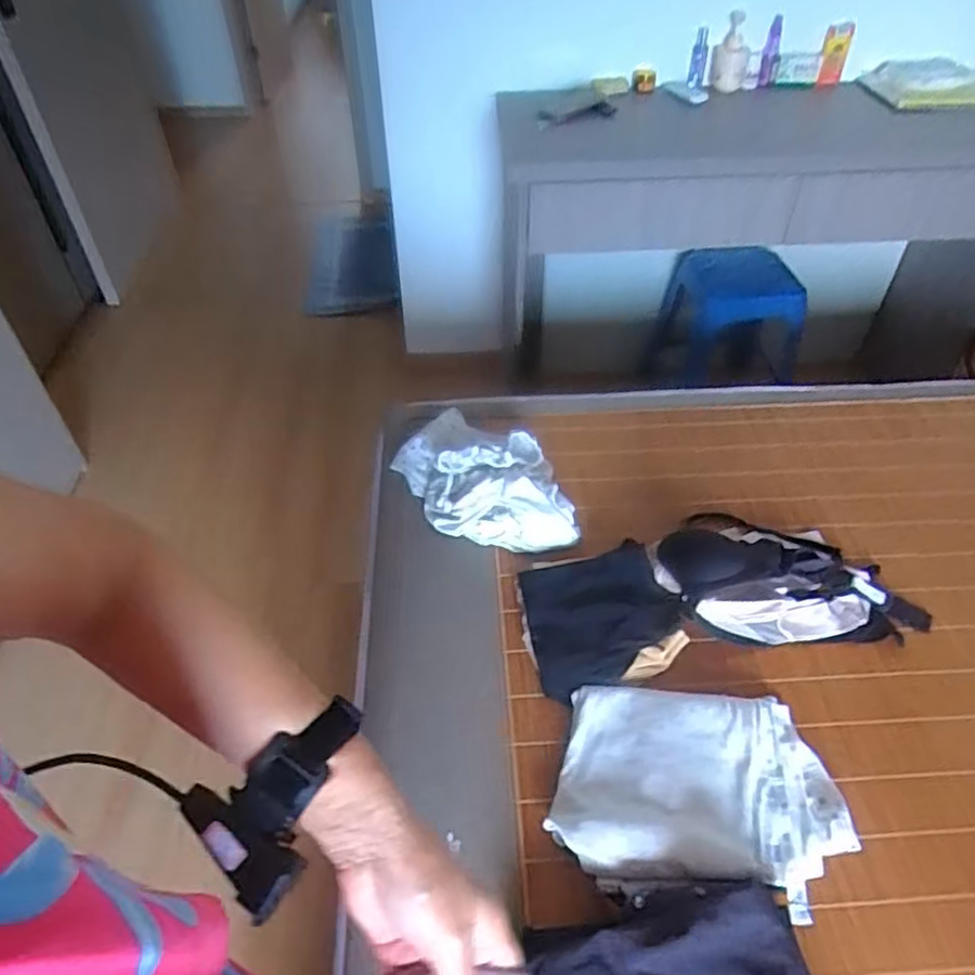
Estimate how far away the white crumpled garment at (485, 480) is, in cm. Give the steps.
Endpoints: (389, 466), (580, 528)
True span: about 29.7 cm
Apparent span = sqrt((580 - 389)^2 + (528 - 466)^2) = 201 px
Focal length: about 710 px
Distance from the camera = focal length * true span / apparent span = 710 * 29.7 / 201 = 104.9 cm
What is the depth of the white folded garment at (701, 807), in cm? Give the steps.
Endpoints: (543, 827), (856, 827)
True span: about 33.2 cm
Apparent span = 856 - 543 = 313 px
Distance from the camera = focal length * true span / apparent span = 710 * 33.2 / 313 = 75.3 cm
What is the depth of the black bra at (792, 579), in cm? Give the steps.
Endpoints: (654, 565), (932, 622)
True span: about 38.0 cm
Apparent span = sqrt((932 - 654)^2 + (622 - 565)^2) = 284 px
Distance from the camera = focal length * true span / apparent span = 710 * 38.0 / 284 = 95.0 cm
